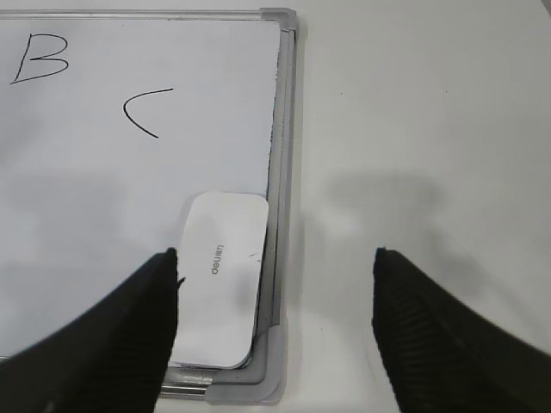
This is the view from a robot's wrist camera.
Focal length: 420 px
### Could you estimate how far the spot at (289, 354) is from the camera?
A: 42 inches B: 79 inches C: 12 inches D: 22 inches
C

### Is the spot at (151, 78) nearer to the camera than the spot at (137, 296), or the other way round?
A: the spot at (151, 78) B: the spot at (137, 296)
B

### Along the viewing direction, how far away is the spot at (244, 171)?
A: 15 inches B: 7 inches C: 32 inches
A

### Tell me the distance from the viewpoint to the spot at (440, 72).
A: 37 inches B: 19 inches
B

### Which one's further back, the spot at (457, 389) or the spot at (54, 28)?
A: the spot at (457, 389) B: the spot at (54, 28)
B

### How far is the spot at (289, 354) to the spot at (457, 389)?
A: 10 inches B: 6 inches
A

